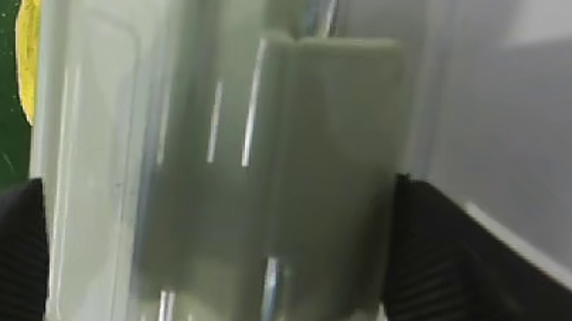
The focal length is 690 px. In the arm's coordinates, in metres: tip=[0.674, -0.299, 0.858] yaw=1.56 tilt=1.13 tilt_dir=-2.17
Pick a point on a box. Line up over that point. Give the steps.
Box: at (189, 161)
Going straight down, the gripper lands at: (211, 224)
Offset right in the picture ≈ 0.010 m, ignoring height (the point only appears left of the landing spot because of the viewpoint)
Offset up in the picture ≈ 0.011 m
Picture right, in the arm's axes = (cos(yaw), sin(yaw)) = (cos(1.56), sin(1.56)) = (0.011, 1.000)
Picture up, in the arm's axes = (-sin(yaw), cos(yaw)) = (-1.000, 0.011)
Move = offset right × picture right + offset up × picture up = 0.010 × (0.011, 1.000) + 0.011 × (-1.000, 0.011) = (-0.011, 0.010) m
Target = tip + move = (0.674, -0.299) + (-0.011, 0.010) = (0.663, -0.289) m
Length of the move = √((-0.011)² + 0.010²) = 0.015 m
Already lined up (within 0.02 m)? 0.015 < 0.02, so yes
